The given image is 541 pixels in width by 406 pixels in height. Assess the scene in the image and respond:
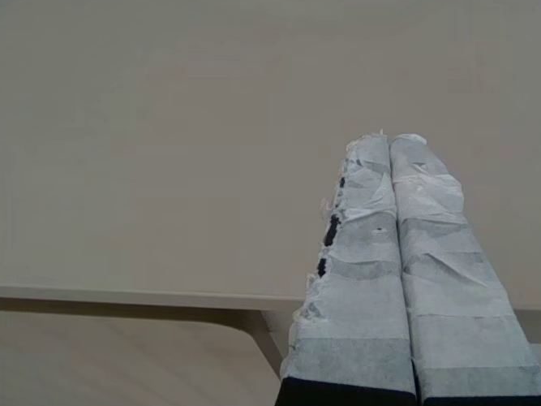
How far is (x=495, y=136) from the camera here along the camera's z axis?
0.258m

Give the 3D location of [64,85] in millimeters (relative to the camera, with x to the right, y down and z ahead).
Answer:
(-117, -68, 320)

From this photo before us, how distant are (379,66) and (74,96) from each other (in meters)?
0.174

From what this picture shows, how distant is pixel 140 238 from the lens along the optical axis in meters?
0.258

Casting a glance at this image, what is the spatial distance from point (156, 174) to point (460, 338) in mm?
219

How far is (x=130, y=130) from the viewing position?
29.5cm

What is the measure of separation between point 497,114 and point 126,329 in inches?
8.38

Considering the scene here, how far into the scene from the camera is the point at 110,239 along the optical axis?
260mm

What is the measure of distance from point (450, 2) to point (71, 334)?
0.929ft

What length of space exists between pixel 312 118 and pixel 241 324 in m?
0.113

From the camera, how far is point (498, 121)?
0.862 ft

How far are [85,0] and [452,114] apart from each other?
0.250 meters

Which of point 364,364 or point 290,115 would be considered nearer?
point 364,364

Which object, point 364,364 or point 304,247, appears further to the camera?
point 304,247

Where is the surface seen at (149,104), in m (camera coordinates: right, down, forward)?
(-0.065, -0.055, 0.302)

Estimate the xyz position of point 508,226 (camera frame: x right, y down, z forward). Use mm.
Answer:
(111, 11, 231)

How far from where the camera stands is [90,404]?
318 millimetres

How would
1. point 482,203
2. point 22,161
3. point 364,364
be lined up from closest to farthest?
point 364,364 < point 482,203 < point 22,161

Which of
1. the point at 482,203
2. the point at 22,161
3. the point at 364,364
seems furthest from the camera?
the point at 22,161

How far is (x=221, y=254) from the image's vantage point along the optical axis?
0.247m

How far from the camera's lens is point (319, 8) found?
327 millimetres

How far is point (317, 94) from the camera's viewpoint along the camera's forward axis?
11.40 inches

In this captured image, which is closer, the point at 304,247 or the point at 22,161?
the point at 304,247
